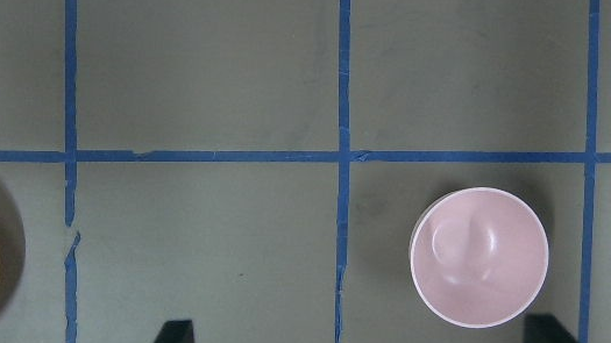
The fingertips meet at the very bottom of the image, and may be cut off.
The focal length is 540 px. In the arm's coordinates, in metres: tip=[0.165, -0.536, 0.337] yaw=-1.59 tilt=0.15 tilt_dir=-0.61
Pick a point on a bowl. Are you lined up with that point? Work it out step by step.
Bowl: at (480, 244)
Spot straight below the gripper: (302, 206)
Gap right in the image ~ 0.165 m
Gap up in the image ~ -0.040 m
Image right, in the arm's axes = (cos(yaw), sin(yaw)) = (cos(-1.59), sin(-1.59)) = (-0.019, -1.000)
Image up, in the arm's axes = (-sin(yaw), cos(yaw)) = (1.000, -0.019)
Move = gap right * image right + gap up * image up = 0.165 * (-0.019, -1.000) + (-0.040) * (1.000, -0.019) = (-0.043, -0.164) m
Target = tip + move = (0.165, -0.536) + (-0.043, -0.164) = (0.122, -0.700) m
Length of the move = sqrt((-0.043)**2 + (-0.164)**2) = 0.170 m
Lined up (within 0.02 m)? 0.170 >= 0.02, so no
